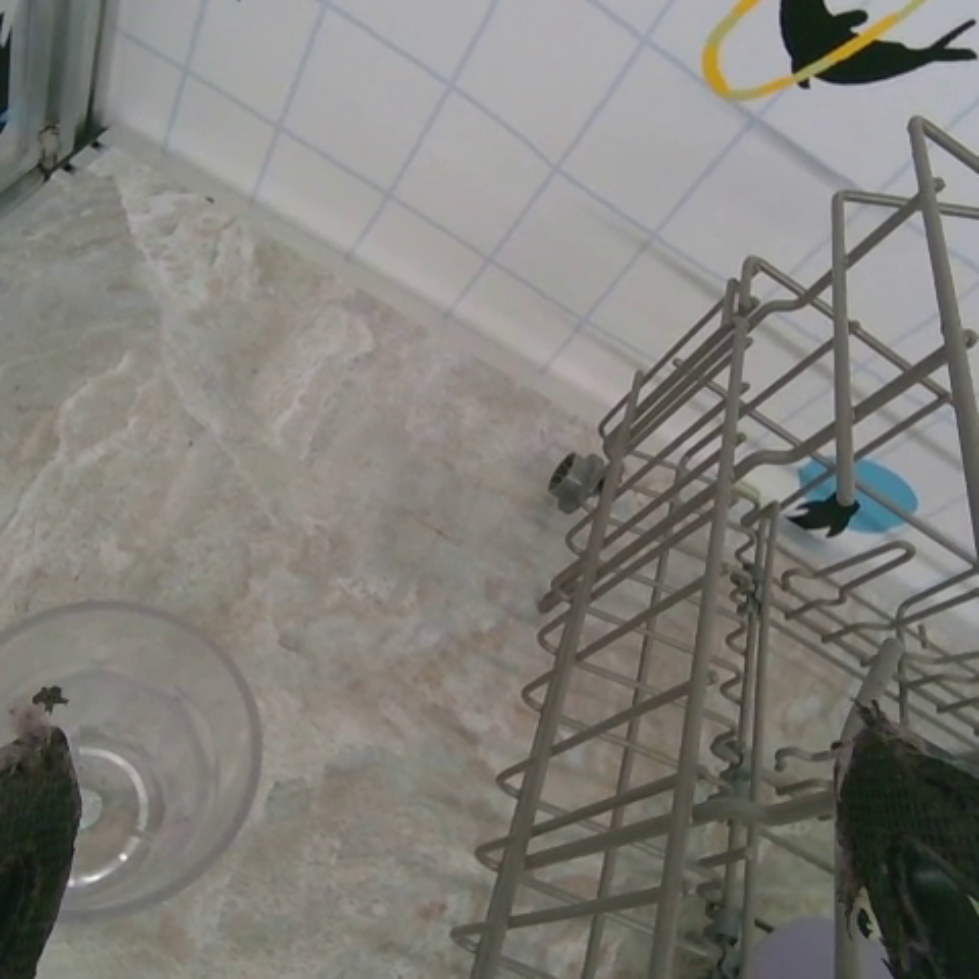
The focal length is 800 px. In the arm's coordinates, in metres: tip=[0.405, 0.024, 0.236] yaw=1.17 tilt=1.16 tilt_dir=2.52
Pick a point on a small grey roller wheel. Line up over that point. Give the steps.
Small grey roller wheel: at (578, 478)
Spot straight below the gripper: (148, 958)
Error right in the image ≈ 0.168 m
Error up in the image ≈ 0.229 m
Image right, in the arm's axes = (cos(yaw), sin(yaw)) = (cos(1.17), sin(1.17)) = (0.390, 0.921)
Image up, in the arm's axes = (-sin(yaw), cos(yaw)) = (-0.921, 0.390)
Move = error right * image right + error up * image up = 0.168 * (0.390, 0.921) + 0.229 * (-0.921, 0.390) = (-0.145, 0.244) m
New position = tip + move = (0.405, 0.024) + (-0.145, 0.244) = (0.260, 0.268) m
Distance to move = sqrt((-0.145)^2 + 0.244^2) = 0.284 m
Already lined up (within 0.02 m)? 0.284 >= 0.02, so no
